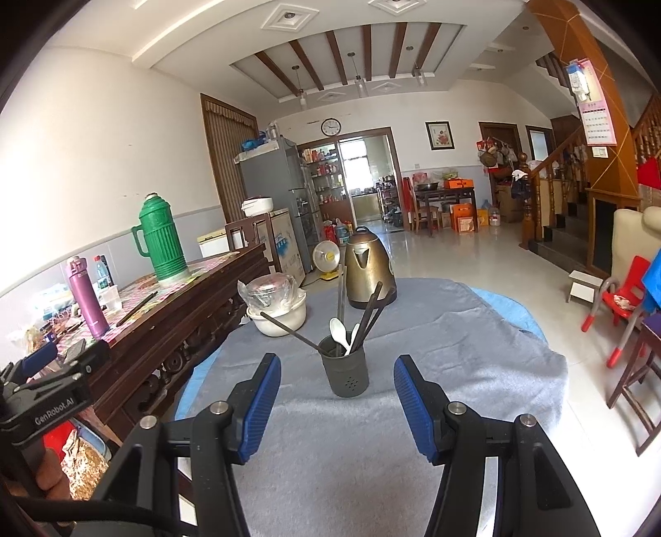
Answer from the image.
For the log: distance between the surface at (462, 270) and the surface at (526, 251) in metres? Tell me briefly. Straight line: 1.09 meters.
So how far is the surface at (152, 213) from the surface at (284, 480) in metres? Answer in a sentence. I'd say 0.83 meters.
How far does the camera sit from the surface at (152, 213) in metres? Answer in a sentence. That's 0.65 meters.
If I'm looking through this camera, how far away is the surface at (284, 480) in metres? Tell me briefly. 0.29 meters, roughly.
